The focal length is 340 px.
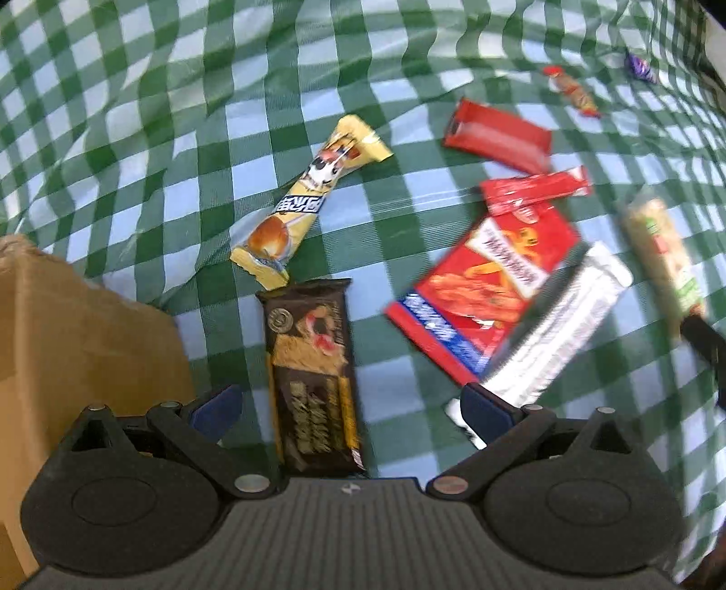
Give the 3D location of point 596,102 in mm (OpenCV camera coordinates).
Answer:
(243, -201, 226)

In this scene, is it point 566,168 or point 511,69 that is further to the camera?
point 511,69

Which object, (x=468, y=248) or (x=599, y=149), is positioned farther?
(x=599, y=149)

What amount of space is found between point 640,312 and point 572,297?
69 millimetres

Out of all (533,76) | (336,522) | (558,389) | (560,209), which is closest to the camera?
(336,522)

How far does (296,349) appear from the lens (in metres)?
0.18

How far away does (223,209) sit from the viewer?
215 mm

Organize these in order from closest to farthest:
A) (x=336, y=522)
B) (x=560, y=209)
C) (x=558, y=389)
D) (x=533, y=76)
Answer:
1. (x=336, y=522)
2. (x=558, y=389)
3. (x=560, y=209)
4. (x=533, y=76)

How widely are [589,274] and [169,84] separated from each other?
1.118 feet

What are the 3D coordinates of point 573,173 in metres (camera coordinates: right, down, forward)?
(0.166, -0.098, 0.202)

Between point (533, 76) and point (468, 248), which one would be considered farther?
point (533, 76)

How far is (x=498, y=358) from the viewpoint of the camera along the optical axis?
0.18 m

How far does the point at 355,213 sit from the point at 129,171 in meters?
0.21

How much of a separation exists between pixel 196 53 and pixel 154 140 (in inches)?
3.25

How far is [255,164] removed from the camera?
22.2cm

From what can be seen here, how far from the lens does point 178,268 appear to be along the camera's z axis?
207 millimetres

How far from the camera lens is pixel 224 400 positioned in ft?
0.38

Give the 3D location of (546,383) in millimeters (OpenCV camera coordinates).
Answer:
(112, 46, 169)

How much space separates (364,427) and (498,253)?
12.9 cm

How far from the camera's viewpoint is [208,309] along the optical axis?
199 millimetres

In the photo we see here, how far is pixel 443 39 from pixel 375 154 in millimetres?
172

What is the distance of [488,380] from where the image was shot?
0.18m

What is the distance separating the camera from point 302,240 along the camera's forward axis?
0.21m
